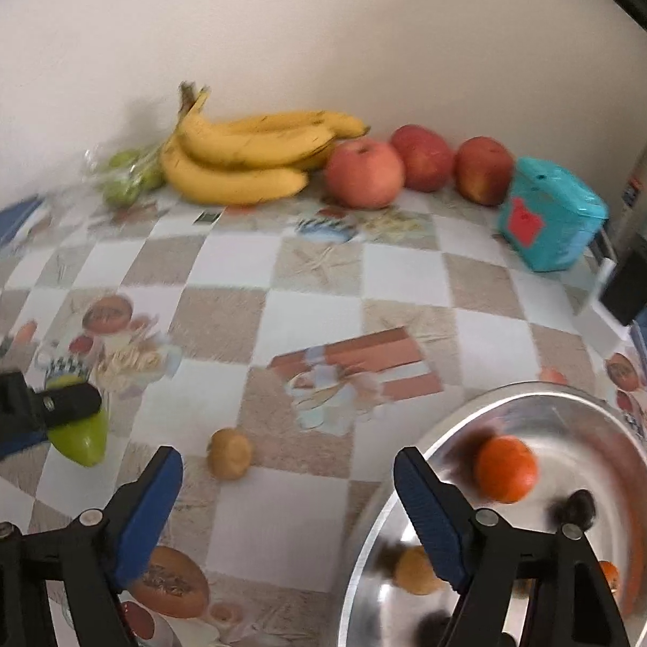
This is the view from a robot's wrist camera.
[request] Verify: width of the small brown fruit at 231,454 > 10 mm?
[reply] Yes
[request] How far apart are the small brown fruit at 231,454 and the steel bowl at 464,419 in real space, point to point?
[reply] 114 mm
